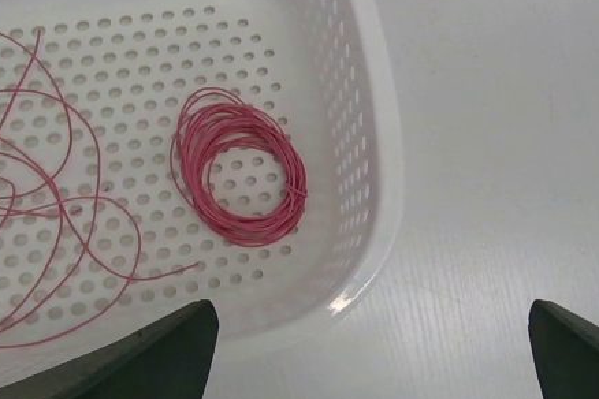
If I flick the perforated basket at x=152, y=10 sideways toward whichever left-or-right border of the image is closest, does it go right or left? left
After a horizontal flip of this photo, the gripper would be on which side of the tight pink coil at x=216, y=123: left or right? left
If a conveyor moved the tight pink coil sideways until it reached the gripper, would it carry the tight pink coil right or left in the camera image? right
